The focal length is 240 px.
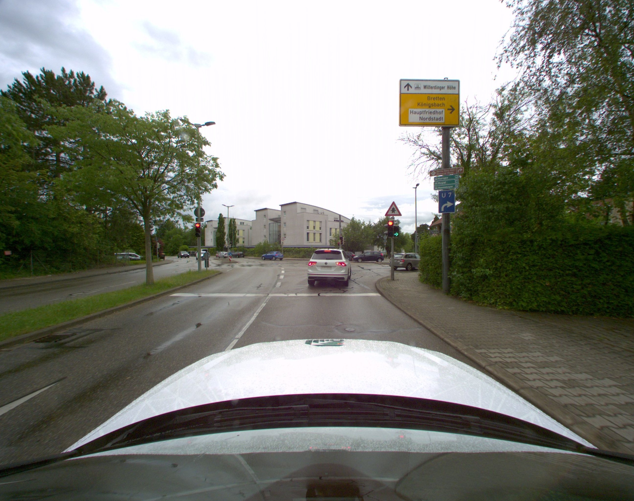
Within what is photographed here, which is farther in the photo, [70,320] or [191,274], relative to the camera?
[191,274]

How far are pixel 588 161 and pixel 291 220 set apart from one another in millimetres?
53990

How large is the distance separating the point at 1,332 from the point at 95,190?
515 centimetres

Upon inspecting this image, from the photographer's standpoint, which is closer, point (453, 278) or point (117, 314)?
point (117, 314)

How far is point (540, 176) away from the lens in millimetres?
5297

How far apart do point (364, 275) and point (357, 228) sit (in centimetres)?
2566

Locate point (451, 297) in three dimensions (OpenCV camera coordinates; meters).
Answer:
(3.95, 1.46, 7.21)

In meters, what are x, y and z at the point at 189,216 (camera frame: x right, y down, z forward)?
(-5.99, -1.48, 10.80)

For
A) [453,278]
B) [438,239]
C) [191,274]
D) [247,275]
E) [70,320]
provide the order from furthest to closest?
[247,275], [191,274], [438,239], [453,278], [70,320]

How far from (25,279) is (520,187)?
23568 millimetres

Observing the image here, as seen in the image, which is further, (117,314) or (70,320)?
(117,314)

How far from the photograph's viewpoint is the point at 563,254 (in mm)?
5178

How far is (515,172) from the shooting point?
563 centimetres

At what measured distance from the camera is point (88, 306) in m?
5.75

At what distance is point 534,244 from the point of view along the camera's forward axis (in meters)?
5.37

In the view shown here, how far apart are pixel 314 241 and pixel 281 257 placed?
1707cm

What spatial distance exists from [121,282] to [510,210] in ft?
53.3

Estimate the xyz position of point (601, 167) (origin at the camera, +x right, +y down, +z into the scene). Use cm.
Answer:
(572, -164, 484)

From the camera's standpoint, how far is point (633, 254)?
471 centimetres

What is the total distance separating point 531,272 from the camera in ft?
17.8

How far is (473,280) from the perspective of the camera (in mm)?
6789

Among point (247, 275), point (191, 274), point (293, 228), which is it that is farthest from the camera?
point (293, 228)

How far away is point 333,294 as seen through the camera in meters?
8.55
